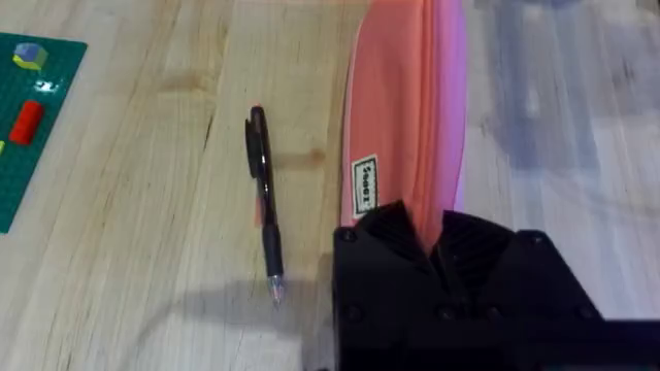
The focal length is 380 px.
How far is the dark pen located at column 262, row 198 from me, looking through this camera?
The dark pen located at column 262, row 198 sits about 26.4 cm away.

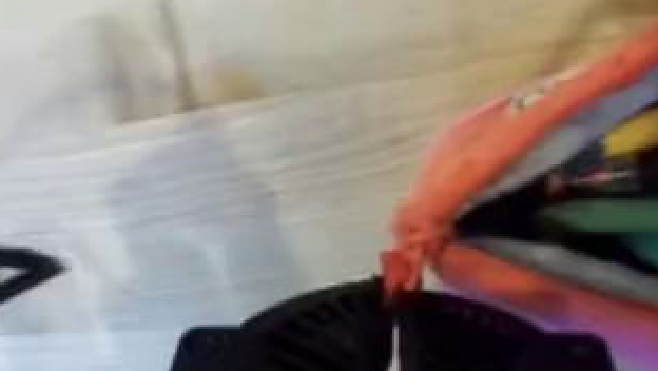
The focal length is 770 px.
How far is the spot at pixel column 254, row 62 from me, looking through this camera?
The spot at pixel column 254, row 62 sits about 30.6 cm away.

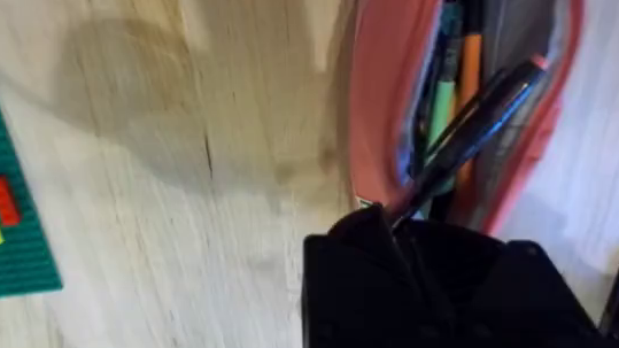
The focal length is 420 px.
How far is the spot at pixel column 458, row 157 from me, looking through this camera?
The spot at pixel column 458, row 157 sits about 18.7 cm away.

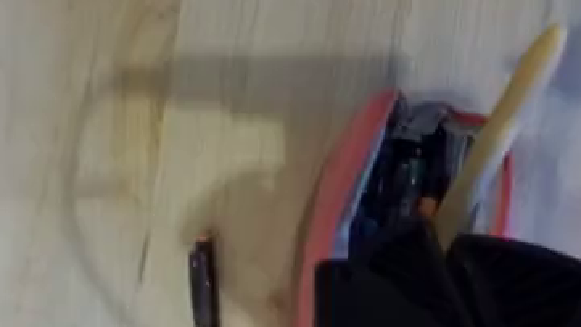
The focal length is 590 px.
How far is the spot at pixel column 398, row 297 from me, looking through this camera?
The spot at pixel column 398, row 297 sits about 14.9 cm away.

